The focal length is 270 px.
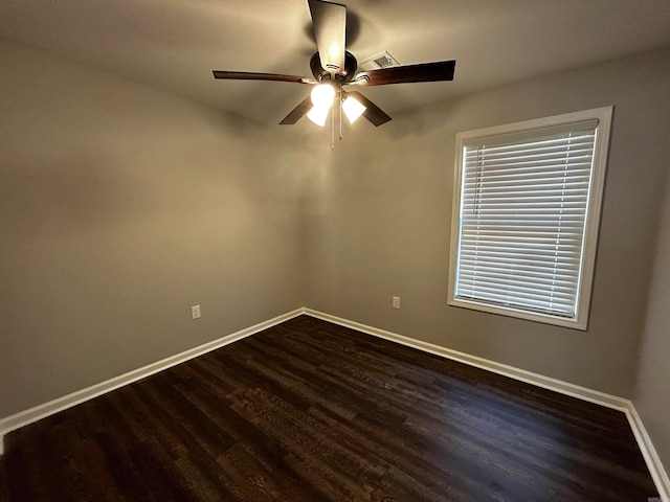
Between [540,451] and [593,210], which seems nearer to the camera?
[540,451]

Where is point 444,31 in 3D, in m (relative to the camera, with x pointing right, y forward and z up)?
(0.61, 1.49, 1.23)

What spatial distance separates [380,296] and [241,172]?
199 centimetres

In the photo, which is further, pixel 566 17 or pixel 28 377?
pixel 28 377

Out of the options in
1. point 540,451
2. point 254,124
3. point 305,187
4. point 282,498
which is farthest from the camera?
point 305,187

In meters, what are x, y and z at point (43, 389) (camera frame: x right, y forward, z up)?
(-1.95, 1.77, -0.93)

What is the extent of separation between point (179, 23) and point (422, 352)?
3.03m

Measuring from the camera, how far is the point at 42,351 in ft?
5.75

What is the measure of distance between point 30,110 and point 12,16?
0.48 meters

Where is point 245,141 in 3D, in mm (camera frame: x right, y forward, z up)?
(-933, 2768, 1141)

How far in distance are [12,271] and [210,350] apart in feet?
5.01

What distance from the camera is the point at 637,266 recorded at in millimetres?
1712

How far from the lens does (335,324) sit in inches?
129

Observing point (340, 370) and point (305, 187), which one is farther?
point (305, 187)

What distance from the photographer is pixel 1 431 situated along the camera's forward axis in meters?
1.62

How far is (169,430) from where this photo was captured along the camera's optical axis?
1.67 m

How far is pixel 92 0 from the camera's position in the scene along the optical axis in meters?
1.27

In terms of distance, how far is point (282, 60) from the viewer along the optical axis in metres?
1.77

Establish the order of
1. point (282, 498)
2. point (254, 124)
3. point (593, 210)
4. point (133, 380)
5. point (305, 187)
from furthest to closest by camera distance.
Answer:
point (305, 187) > point (254, 124) > point (133, 380) > point (593, 210) > point (282, 498)

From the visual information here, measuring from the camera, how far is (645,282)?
5.55ft

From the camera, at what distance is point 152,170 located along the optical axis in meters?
2.15

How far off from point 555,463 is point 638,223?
1.54 meters

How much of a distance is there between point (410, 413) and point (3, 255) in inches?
108
